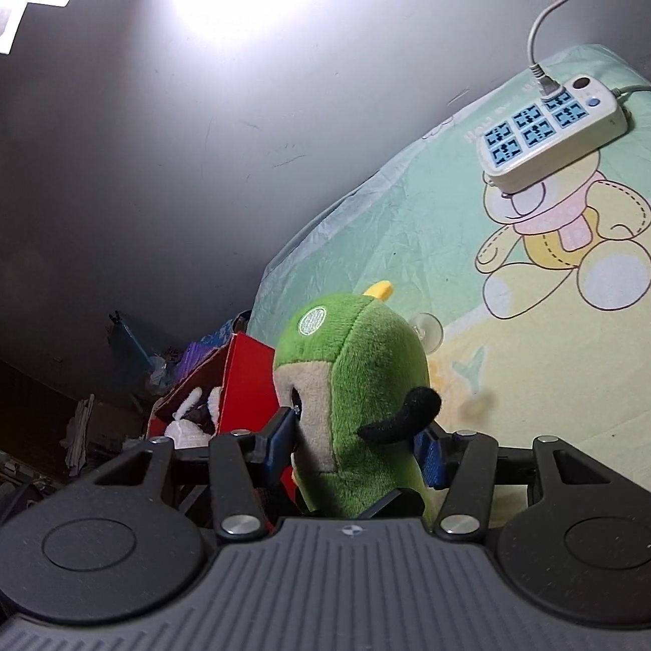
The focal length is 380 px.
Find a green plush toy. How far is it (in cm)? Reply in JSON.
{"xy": [351, 364], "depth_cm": 12.3}
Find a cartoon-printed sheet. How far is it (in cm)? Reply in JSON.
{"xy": [590, 299], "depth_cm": 23.6}
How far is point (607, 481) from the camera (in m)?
0.063
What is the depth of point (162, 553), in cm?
4.5
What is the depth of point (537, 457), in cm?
7.7
